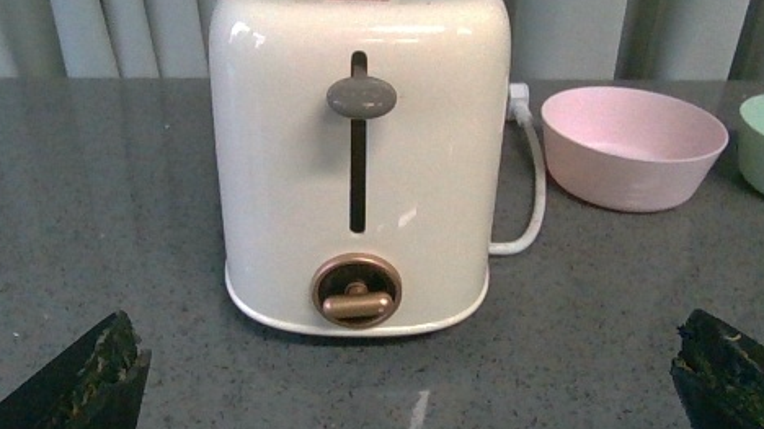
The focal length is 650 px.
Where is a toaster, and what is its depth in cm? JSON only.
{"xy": [359, 88], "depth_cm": 22.0}
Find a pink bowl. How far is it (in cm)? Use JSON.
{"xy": [663, 142], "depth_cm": 46.8}
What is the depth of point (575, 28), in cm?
59.8
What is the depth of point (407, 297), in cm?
29.0
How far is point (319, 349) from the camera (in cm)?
30.9
